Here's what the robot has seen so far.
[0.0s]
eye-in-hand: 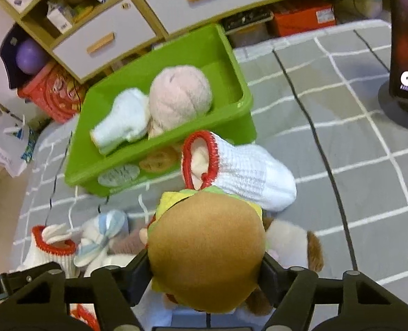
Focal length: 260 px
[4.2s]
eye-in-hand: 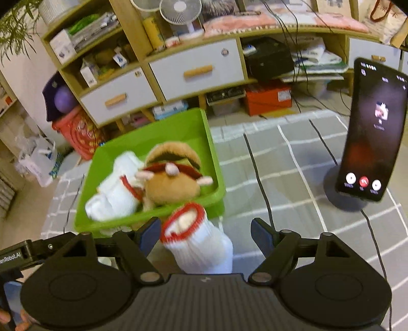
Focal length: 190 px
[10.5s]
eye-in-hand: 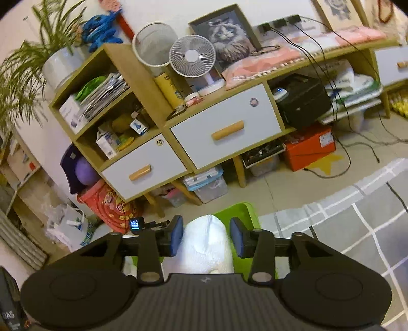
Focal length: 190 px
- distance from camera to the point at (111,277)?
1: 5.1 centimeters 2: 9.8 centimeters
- 1: 5.1 centimeters
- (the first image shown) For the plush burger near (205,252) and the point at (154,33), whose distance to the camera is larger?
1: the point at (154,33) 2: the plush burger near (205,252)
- 1: the point at (154,33)
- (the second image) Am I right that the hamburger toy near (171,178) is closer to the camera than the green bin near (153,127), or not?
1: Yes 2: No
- 1: Yes
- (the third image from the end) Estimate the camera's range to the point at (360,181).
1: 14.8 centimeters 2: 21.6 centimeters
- 2: 21.6 centimeters
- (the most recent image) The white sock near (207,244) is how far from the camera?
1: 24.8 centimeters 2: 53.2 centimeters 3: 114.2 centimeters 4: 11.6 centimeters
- 4: 11.6 centimeters
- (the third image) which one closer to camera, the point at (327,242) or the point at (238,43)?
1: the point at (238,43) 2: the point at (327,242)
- 2: the point at (327,242)
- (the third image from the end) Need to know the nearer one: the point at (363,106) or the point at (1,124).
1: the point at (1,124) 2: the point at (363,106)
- 2: the point at (363,106)
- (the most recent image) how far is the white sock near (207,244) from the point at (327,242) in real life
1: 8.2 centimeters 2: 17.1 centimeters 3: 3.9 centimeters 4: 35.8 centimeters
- 2: 17.1 centimeters
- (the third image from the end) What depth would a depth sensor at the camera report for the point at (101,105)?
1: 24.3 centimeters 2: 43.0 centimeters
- 2: 43.0 centimeters
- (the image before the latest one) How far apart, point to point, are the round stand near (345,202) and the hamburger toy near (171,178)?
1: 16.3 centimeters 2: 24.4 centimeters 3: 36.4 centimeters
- 2: 24.4 centimeters
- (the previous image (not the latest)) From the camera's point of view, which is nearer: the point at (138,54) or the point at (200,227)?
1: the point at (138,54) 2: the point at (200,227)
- 2: the point at (200,227)
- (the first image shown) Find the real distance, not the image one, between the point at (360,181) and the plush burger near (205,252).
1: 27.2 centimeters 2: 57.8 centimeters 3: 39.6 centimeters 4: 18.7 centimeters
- 4: 18.7 centimeters
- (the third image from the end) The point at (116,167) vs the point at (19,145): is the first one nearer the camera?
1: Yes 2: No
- 1: Yes
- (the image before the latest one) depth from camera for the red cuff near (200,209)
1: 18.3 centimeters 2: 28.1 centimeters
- 1: 18.3 centimeters
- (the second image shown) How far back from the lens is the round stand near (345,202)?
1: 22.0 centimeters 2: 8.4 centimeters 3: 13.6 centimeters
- 1: 22.0 centimeters
